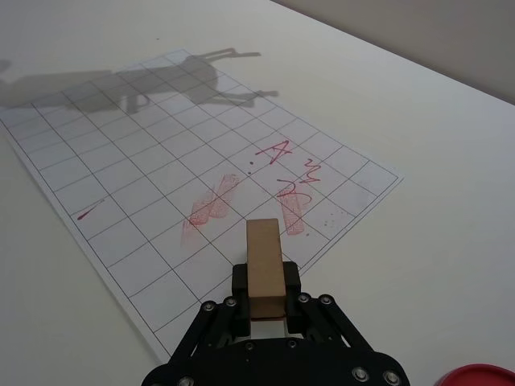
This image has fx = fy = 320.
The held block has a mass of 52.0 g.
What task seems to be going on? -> The robot seems to be making red marks on a gridded sheet with the block it holds.
The tan wooden stamp @ (x=265, y=261) width? Reply in plain English. -> roughly 1.8 centimeters
What depth would a depth sensor at the camera report for the tan wooden stamp @ (x=265, y=261)? Reply in plain English. -> 16.3 centimeters.
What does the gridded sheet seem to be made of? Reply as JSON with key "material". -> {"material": "paper"}
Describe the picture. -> A black gripper holds a tan block above a white gridded sheet with red marks, on a pale surface with a shadow across it and a red object at the lower right corner.
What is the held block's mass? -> 52.0 g
